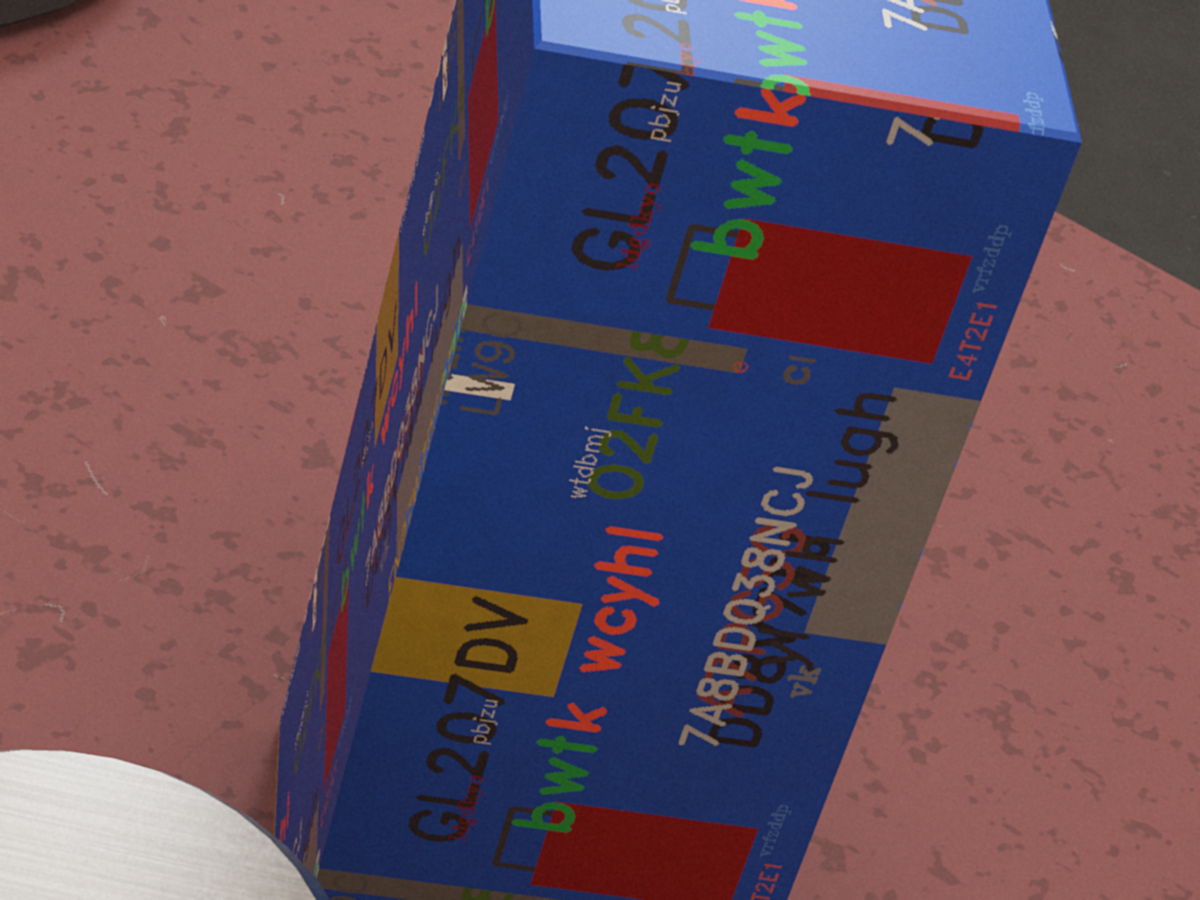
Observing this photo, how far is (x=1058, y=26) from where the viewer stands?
2.617 metres

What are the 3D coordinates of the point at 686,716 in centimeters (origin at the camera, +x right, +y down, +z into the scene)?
(1.2, 3.8, 50.8)

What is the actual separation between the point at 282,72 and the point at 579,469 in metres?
0.307

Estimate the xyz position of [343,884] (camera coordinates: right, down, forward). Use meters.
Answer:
(-0.038, 0.064, 0.528)

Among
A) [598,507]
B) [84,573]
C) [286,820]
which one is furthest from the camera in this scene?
[84,573]

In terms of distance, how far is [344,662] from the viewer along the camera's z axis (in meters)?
0.533

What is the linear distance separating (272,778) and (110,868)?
0.561 feet

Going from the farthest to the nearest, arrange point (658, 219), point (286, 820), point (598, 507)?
point (286, 820) > point (598, 507) > point (658, 219)

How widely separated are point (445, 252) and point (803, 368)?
0.054 metres

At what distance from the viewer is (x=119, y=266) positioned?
70.3 cm

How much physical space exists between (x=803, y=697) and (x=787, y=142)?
0.097 metres

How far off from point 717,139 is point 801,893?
0.685 ft

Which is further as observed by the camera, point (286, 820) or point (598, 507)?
point (286, 820)

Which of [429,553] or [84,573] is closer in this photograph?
[429,553]

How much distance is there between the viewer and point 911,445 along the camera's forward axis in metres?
0.476

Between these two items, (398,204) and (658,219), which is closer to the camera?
(658,219)

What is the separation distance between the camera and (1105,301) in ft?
2.530

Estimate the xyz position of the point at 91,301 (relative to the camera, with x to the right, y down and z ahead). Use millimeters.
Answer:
(-98, -29, 693)

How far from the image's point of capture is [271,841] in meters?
0.446

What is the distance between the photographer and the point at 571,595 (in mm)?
492

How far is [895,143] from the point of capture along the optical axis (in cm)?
44.4

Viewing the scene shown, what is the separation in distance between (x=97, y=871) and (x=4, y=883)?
1.2 centimetres

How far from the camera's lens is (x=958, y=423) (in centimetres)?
47.4
